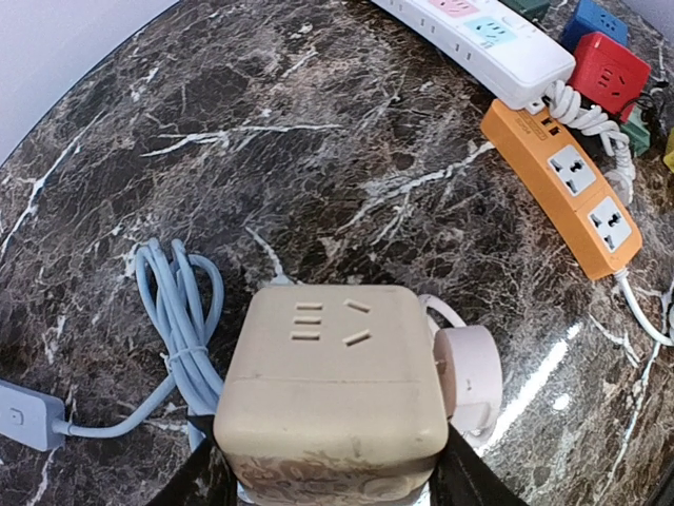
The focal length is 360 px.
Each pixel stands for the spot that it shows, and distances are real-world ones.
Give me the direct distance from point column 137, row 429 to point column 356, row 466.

Around 219 millimeters, point to point.

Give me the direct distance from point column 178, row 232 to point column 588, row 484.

Around 374 millimeters, point to point.

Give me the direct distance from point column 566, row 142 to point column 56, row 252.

Around 431 millimeters, point to point.

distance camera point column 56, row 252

It's roughly 258 millimeters from the lens.

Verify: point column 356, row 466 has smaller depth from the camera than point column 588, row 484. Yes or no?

Yes.

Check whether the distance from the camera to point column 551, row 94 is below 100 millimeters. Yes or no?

No.

